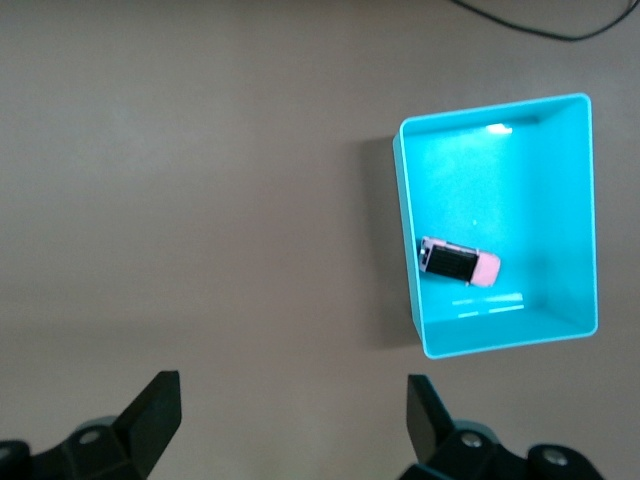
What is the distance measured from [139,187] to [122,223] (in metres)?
0.063

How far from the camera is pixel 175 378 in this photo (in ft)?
0.497

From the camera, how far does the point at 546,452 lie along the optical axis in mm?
97

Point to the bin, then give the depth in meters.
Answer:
(497, 225), 0.602 meters

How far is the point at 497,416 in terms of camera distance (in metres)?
0.646

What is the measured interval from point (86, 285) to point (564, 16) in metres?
0.837

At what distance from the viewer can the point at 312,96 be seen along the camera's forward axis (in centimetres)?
57.7

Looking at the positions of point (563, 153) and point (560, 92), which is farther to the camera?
point (560, 92)

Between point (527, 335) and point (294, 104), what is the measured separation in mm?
471

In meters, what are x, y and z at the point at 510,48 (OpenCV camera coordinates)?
(0.279, -0.287, 0.569)

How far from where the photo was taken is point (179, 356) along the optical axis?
631 millimetres

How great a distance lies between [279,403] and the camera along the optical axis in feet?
2.107

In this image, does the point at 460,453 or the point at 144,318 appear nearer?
the point at 460,453

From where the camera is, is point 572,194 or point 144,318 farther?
point 144,318

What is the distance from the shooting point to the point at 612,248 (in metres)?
0.609

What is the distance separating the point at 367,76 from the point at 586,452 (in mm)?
721

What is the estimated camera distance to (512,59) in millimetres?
571

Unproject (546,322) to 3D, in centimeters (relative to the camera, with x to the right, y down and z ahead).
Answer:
(32.4, 11.7, 55.5)
